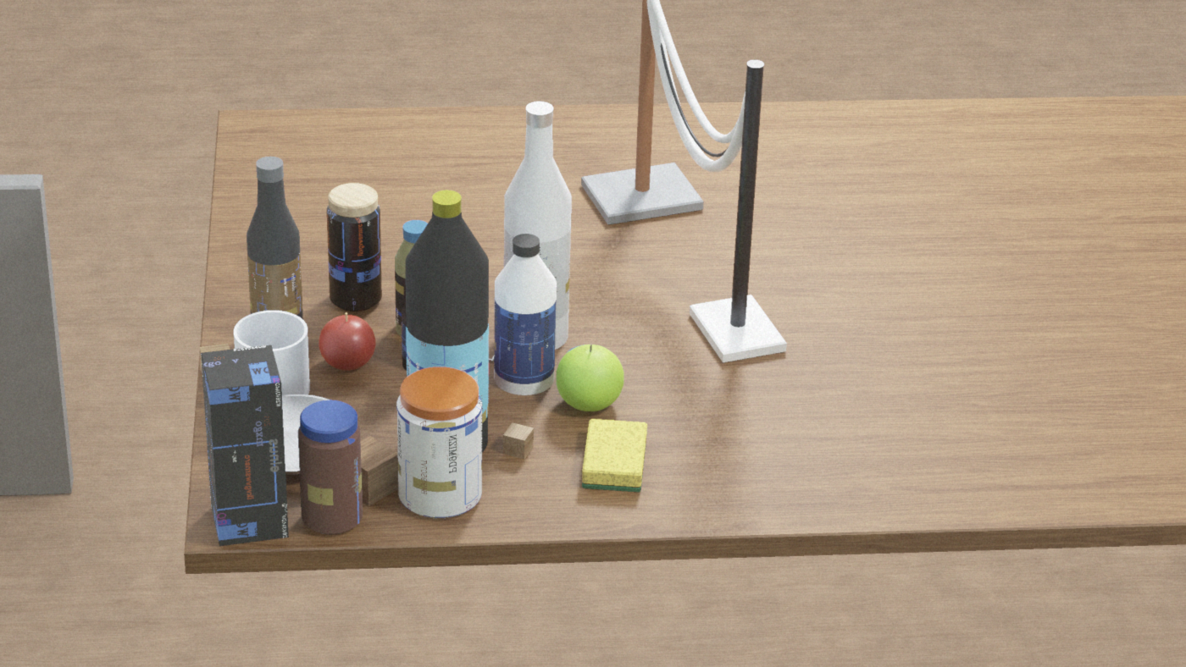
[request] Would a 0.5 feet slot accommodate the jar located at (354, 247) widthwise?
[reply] yes
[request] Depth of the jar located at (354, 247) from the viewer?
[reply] 10.1 feet
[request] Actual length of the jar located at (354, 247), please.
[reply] 0.5 feet
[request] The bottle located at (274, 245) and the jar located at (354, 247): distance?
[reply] 0.4 feet
